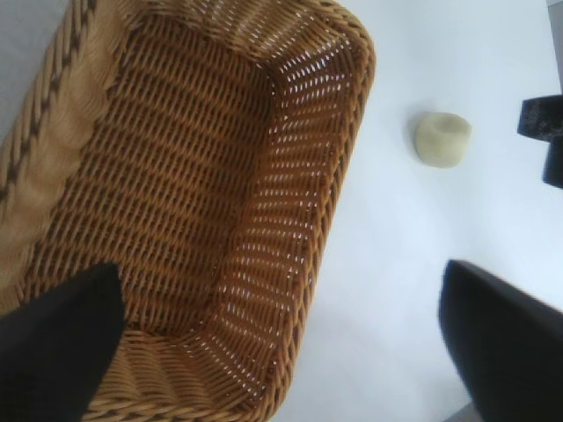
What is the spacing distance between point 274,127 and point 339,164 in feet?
0.268

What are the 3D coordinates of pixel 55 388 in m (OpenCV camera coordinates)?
(-0.046, 0.038, 0.092)

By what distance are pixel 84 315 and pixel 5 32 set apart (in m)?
0.270

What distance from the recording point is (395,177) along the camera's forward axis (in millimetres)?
453

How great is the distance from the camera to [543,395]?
0.081 meters

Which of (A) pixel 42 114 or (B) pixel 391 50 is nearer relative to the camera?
(A) pixel 42 114

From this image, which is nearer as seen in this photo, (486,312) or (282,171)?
(486,312)

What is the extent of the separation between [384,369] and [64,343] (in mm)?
399

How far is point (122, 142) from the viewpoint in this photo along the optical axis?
30.5 cm

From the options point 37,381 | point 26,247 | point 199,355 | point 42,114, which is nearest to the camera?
point 37,381

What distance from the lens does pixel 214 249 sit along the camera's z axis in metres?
0.337

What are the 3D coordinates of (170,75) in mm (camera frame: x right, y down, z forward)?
(-82, -87, 320)

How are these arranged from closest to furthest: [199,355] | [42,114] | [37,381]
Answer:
[37,381] → [42,114] → [199,355]

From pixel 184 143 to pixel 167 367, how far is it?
0.495 feet

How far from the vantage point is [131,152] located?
30.9 cm

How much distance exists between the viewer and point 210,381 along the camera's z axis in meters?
0.282

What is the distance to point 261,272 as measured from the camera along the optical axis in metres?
0.314

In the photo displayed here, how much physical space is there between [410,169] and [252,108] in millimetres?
192

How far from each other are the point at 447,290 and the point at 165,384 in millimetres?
199

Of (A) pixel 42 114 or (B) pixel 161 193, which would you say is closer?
(A) pixel 42 114

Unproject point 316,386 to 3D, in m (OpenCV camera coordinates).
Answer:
(0.026, 0.165, 0.402)

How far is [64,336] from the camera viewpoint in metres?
0.094

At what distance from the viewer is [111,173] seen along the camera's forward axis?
0.300 m
